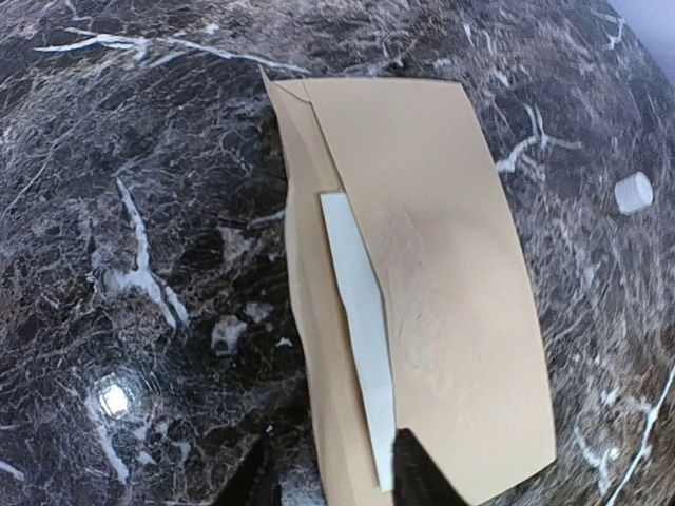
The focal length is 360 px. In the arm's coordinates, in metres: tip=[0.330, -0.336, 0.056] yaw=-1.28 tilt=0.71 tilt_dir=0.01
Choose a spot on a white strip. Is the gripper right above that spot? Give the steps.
White strip: pixel (357, 284)
Going straight down, the gripper lands at: (311, 419)
Offset right in the picture ≈ 0.019 m
Offset up in the picture ≈ 0.054 m
Picture right, in the arm's axes = (cos(yaw), sin(yaw)) = (cos(-1.28), sin(-1.28)) = (0.287, -0.958)
Picture up, in the arm's axes = (-sin(yaw), cos(yaw)) = (0.958, 0.287)
Move = offset right · picture right + offset up · picture up = 0.019 · (0.287, -0.958) + 0.054 · (0.958, 0.287) = (0.057, -0.003) m
Target = tip + move = (0.330, -0.336) + (0.057, -0.003) = (0.387, -0.339) m
Length of the move = √(0.057² + (-0.003)²) = 0.057 m
Lined up (within 0.02 m)? 0.057 ≥ 0.02, so no
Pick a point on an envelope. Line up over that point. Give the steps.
Envelope: pixel (399, 144)
Going straight down, the gripper lands at: (311, 419)
Offset right in the picture ≈ 0.043 m
Offset up in the picture ≈ 0.123 m
Picture right, in the arm's axes = (cos(yaw), sin(yaw)) = (cos(-1.28), sin(-1.28)) = (0.287, -0.958)
Picture up, in the arm's axes = (-sin(yaw), cos(yaw)) = (0.958, 0.287)
Move = offset right · picture right + offset up · picture up = 0.043 · (0.287, -0.958) + 0.123 · (0.958, 0.287) = (0.130, -0.006) m
Target = tip + move = (0.330, -0.336) + (0.130, -0.006) = (0.460, -0.342) m
Length of the move = √(0.130² + (-0.006)²) = 0.130 m
Already lined up (within 0.02 m)? 0.130 ≥ 0.02, so no
